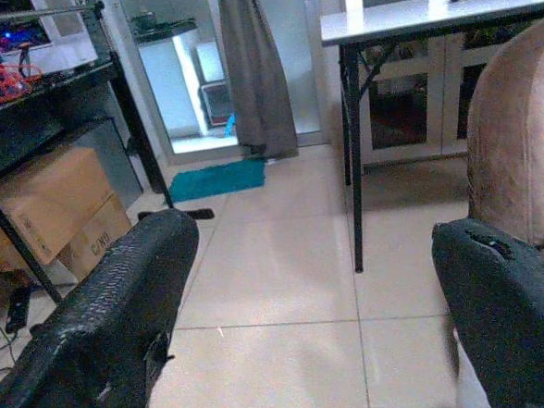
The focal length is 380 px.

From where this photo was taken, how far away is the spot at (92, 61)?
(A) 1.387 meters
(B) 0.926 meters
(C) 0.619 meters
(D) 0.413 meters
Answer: (A)
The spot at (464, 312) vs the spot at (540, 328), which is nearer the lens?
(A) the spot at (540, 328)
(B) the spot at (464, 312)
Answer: (A)
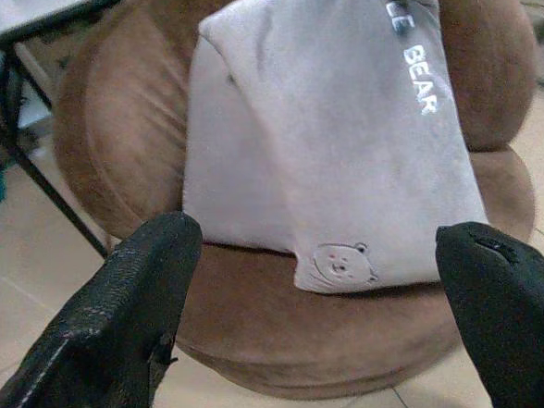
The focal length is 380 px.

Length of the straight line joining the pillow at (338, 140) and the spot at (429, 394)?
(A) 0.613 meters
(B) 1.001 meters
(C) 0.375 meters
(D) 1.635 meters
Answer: (A)
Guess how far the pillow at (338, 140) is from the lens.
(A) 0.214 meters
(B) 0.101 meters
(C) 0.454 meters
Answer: (C)
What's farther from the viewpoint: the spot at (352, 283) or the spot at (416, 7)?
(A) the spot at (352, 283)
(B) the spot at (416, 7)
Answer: (A)
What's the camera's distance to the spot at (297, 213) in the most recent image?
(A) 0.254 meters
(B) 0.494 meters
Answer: (B)
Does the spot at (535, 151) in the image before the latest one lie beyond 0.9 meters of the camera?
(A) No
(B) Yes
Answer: (A)
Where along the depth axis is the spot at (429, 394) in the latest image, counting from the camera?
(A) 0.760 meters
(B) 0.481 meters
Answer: (A)
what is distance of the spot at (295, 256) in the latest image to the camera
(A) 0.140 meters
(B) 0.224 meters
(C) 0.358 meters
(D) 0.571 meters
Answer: (D)
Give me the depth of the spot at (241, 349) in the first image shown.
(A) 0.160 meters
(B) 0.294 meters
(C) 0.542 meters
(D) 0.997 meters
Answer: (D)
